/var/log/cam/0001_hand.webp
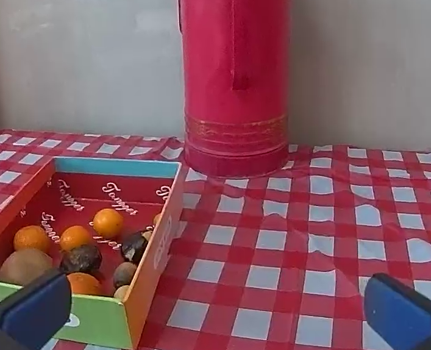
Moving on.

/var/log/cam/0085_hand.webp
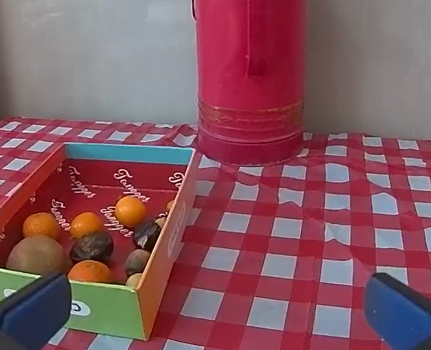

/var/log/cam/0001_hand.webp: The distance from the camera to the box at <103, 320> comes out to 12.7 in.
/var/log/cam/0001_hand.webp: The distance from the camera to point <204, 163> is 23.7 in.
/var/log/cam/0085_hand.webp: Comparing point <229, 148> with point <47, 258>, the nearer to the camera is point <47, 258>.
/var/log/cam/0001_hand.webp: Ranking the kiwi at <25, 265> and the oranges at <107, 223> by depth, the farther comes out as the oranges.
